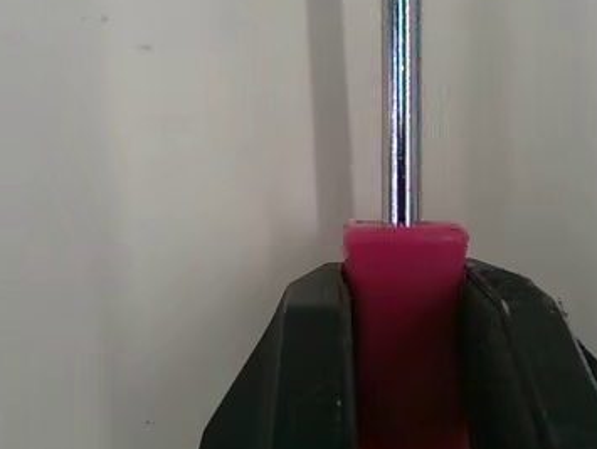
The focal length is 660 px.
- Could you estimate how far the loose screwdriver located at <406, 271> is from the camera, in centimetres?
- Approximately 8.6 centimetres.
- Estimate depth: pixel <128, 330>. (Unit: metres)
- The depth is 0.108 metres.
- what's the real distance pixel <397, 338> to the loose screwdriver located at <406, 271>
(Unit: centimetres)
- About 0.9 centimetres apart.
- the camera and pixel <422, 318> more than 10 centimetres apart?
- No.
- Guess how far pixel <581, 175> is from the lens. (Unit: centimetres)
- The depth is 11.3 centimetres.
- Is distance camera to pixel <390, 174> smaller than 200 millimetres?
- Yes.
